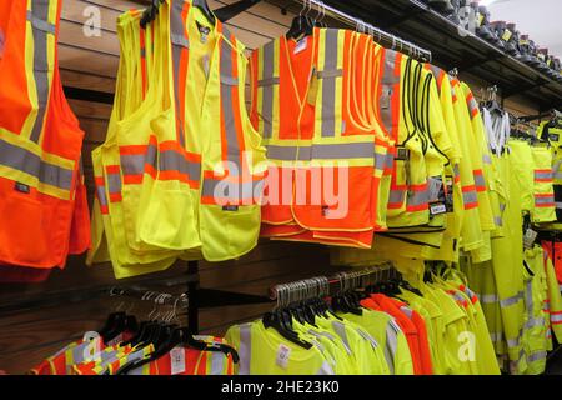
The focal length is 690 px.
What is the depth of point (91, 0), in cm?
241.6
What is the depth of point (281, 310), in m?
2.335
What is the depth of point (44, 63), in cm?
182.2
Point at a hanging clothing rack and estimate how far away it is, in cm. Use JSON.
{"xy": [331, 284], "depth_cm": 264.7}
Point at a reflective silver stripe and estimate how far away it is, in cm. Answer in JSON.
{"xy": [230, 108], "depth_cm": 216.7}
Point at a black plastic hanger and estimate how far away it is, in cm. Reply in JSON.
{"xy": [281, 330], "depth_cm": 224.3}
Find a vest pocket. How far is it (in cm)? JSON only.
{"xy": [170, 218], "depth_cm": 194.7}
